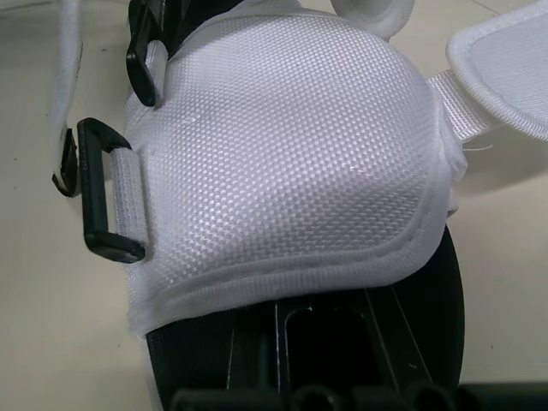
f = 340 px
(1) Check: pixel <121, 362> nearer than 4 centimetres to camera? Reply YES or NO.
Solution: NO
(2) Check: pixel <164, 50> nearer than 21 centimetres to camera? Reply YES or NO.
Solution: YES
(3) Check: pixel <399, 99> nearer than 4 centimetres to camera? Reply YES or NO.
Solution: NO
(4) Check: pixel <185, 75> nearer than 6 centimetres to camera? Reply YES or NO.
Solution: NO
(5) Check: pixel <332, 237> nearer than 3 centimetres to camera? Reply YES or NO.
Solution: NO
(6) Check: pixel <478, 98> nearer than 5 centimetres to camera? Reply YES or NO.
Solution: NO
